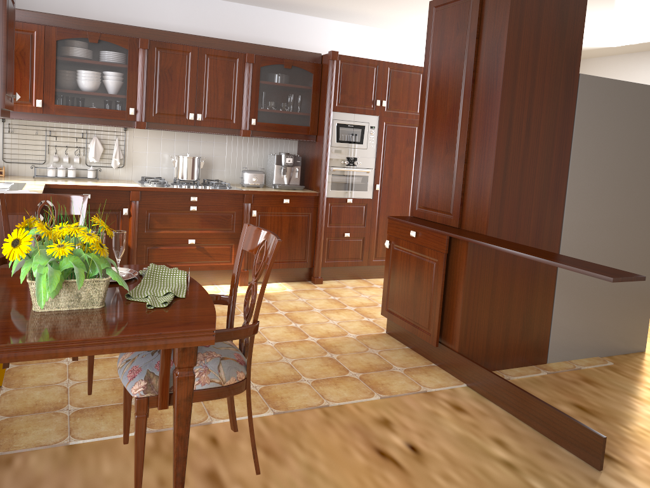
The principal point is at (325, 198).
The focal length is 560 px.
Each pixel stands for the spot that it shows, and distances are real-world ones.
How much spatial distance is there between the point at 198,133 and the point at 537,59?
3020 mm

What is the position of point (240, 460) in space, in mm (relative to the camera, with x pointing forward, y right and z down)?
(2181, -329, 1015)

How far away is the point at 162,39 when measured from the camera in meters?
4.40

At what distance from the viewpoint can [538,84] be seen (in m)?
3.14

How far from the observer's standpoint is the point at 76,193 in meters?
4.14

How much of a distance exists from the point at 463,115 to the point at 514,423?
1676 mm

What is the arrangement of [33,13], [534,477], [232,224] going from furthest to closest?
[232,224], [33,13], [534,477]

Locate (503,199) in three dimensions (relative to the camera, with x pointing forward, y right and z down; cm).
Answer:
(313, 99, 0)

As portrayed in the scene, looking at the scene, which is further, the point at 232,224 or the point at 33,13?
the point at 232,224

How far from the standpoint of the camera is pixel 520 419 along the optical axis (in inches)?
105

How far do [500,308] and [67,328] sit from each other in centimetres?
251

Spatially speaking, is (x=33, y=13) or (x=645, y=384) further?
(x=33, y=13)

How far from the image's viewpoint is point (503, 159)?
3097 millimetres

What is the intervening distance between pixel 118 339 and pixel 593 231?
9.98 feet

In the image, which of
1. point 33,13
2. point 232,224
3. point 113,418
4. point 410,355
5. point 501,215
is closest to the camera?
point 113,418

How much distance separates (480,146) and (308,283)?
2.32 metres

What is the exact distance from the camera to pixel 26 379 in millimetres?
2724

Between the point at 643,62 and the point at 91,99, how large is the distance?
5407 millimetres

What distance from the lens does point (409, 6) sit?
4749 mm

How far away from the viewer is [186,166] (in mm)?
4651

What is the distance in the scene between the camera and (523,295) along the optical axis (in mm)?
3280

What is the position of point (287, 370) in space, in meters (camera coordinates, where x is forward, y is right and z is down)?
(3.05, -0.20, 0.93)

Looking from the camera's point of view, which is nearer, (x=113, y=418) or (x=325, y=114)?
(x=113, y=418)
